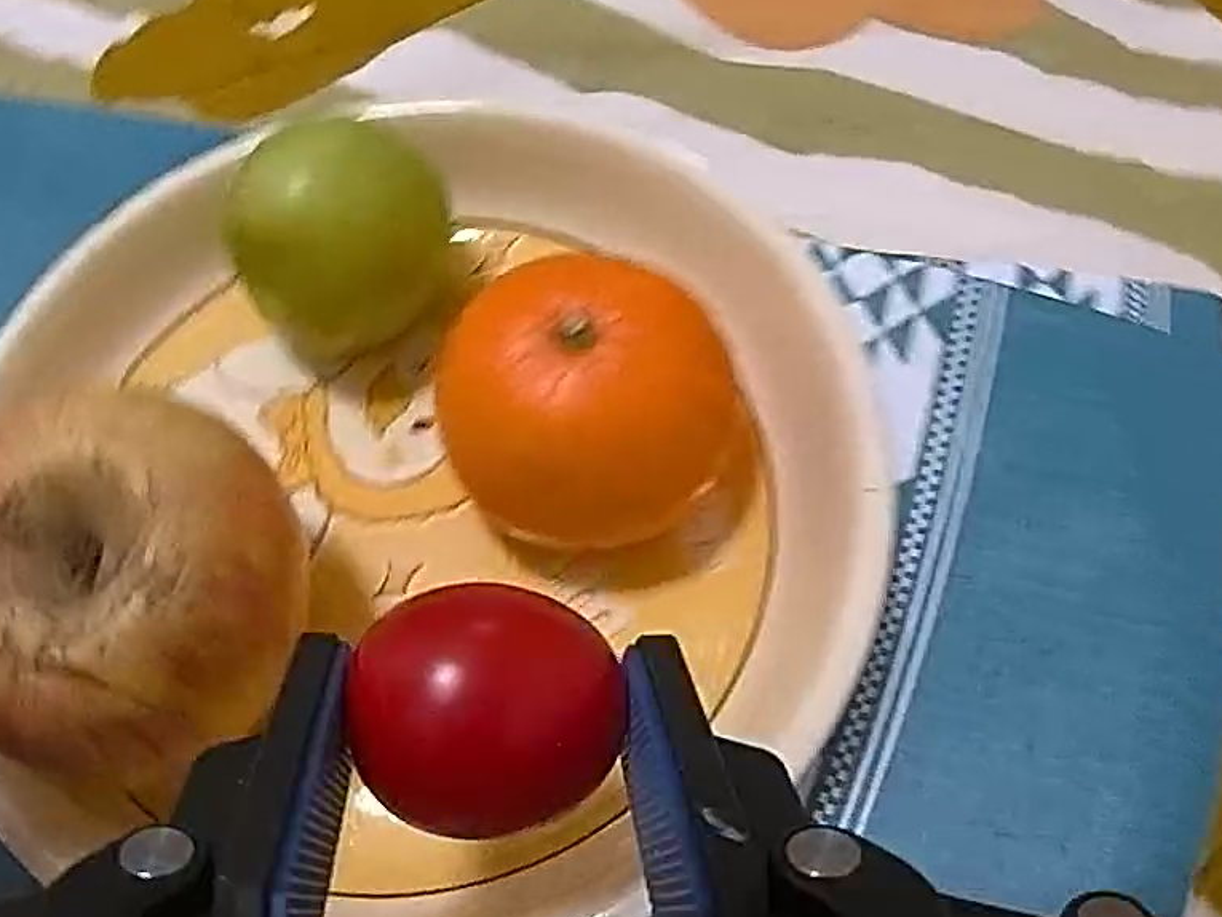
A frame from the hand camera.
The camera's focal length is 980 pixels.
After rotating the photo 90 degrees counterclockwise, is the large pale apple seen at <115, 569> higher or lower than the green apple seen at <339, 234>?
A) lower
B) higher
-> A
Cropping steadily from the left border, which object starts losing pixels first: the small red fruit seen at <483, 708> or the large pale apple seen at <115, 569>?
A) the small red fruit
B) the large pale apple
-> B
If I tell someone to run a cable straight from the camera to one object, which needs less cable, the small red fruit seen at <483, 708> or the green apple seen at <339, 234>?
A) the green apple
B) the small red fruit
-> B
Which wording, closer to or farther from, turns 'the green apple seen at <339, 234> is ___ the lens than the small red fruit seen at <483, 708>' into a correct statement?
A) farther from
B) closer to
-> A
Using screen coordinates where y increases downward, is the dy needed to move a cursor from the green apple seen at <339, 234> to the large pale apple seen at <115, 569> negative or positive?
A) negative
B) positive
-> B
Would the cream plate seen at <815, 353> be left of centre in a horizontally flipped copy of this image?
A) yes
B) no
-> A
